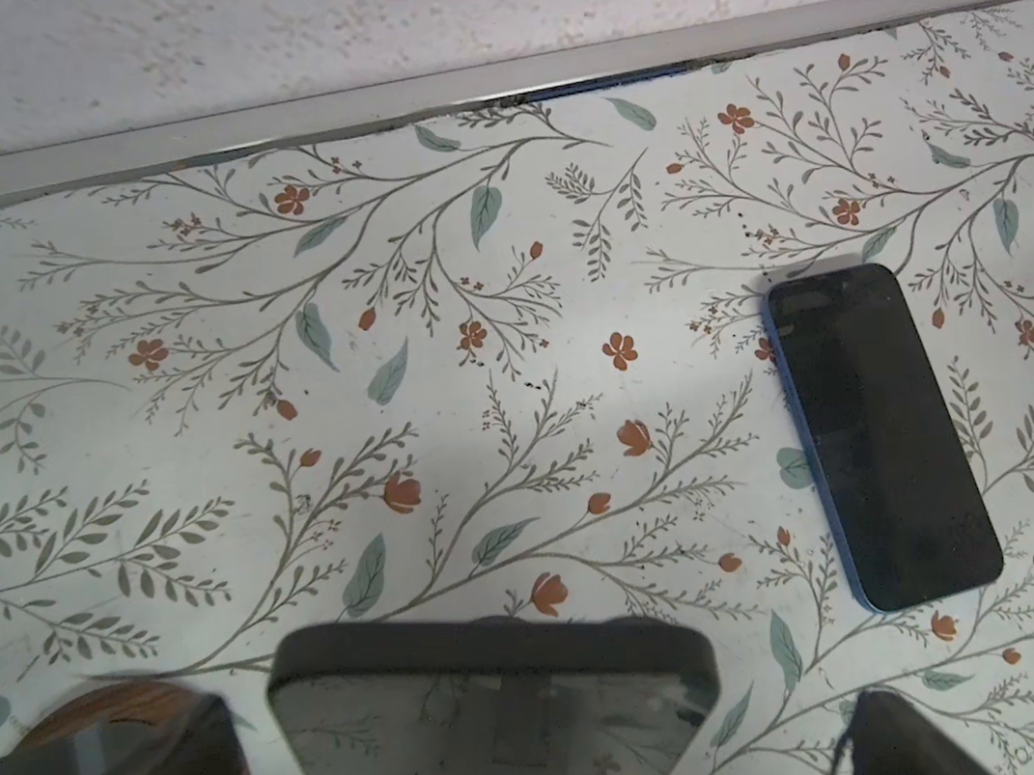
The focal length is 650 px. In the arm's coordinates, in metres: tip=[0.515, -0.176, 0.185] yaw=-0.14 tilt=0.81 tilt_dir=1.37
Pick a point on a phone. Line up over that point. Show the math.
Phone: at (893, 477)
Going straight down, the gripper lands at: (544, 728)
Gap right in the image ≈ 0.169 m
Gap up in the image ≈ 0.069 m
Image right, in the arm's axes = (cos(yaw), sin(yaw)) = (cos(-0.14), sin(-0.14)) = (0.990, -0.140)
Image up, in the arm's axes = (-sin(yaw), cos(yaw)) = (0.140, 0.990)
Move = gap right · image right + gap up · image up = 0.169 · (0.990, -0.140) + 0.069 · (0.140, 0.990) = (0.177, 0.045) m
Target = tip + move = (0.515, -0.176) + (0.177, 0.045) = (0.692, -0.131) m
Length of the move = √(0.177² + 0.045²) = 0.183 m
Lined up to begin with (within 0.02 m)? 0.183 ≥ 0.02, so no
